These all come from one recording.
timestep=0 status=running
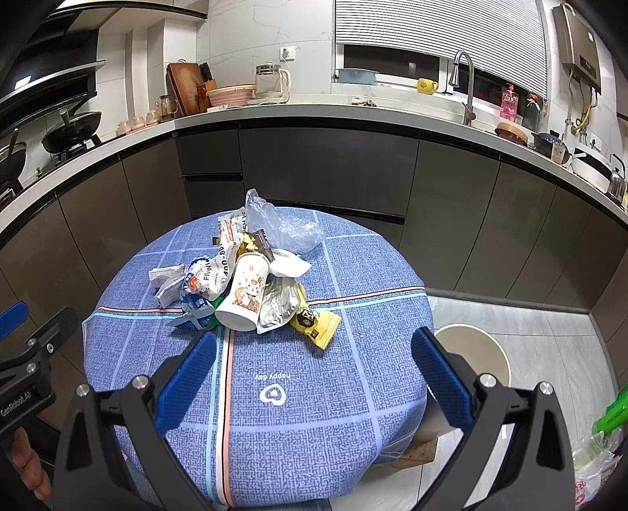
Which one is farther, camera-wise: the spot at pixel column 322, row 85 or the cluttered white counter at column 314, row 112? spot at pixel column 322, row 85
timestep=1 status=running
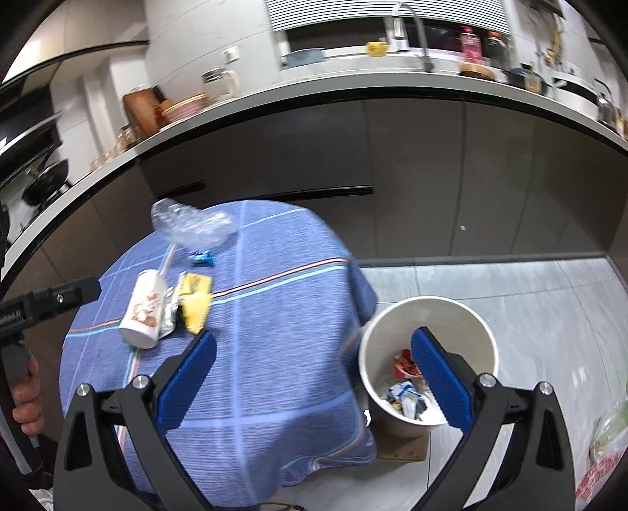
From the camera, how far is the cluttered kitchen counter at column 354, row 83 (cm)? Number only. 57.8
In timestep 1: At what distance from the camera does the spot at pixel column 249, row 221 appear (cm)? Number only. 42.1
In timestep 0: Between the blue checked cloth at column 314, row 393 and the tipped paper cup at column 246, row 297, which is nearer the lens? blue checked cloth
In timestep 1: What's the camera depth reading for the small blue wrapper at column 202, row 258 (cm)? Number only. 34.3
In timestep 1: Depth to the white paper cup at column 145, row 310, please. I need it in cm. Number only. 22.6
